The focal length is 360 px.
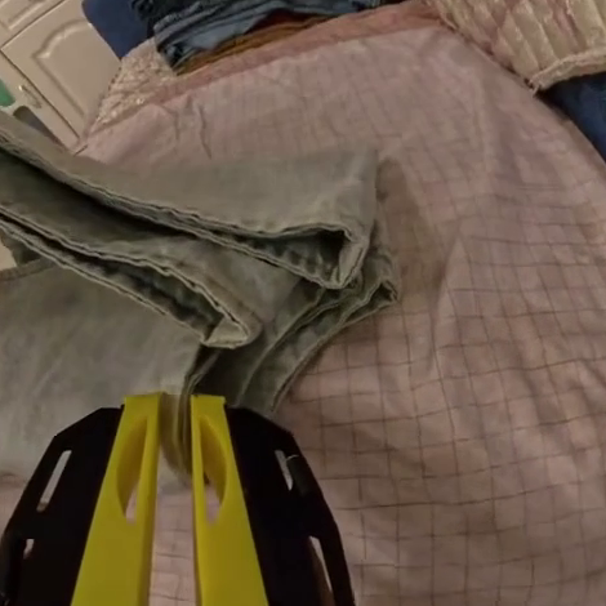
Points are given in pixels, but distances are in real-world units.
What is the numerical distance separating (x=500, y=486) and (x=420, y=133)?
0.343 metres

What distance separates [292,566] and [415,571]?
0.191 meters

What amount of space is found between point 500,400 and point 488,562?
0.107 metres

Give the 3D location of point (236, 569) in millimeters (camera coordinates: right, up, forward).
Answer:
(-10, -50, 56)

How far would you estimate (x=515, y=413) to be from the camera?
234 millimetres

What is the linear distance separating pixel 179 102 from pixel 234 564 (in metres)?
0.712

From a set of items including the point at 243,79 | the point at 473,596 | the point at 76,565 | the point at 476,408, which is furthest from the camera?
the point at 243,79

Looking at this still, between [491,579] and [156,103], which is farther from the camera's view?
[156,103]

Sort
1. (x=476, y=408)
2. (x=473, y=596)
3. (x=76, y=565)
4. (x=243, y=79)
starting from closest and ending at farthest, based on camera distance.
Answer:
1. (x=76, y=565)
2. (x=473, y=596)
3. (x=476, y=408)
4. (x=243, y=79)

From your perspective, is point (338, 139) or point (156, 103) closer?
point (338, 139)

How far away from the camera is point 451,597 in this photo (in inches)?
7.01

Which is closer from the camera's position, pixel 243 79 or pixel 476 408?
pixel 476 408

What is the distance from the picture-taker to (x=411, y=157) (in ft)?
1.208

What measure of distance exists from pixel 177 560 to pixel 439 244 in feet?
1.068

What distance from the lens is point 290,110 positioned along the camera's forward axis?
474 millimetres

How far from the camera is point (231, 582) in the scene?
53 mm

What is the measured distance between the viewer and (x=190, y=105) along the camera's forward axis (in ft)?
1.908

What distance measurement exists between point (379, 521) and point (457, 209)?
26.1 centimetres

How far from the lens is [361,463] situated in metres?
0.234

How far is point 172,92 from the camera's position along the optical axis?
2.150ft

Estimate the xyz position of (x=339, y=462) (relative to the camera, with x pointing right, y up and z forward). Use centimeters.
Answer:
(2.9, -10.5, 23.6)

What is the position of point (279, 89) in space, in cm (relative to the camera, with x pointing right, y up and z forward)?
(-1.6, 32.0, 51.9)

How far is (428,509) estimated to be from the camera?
0.694 ft
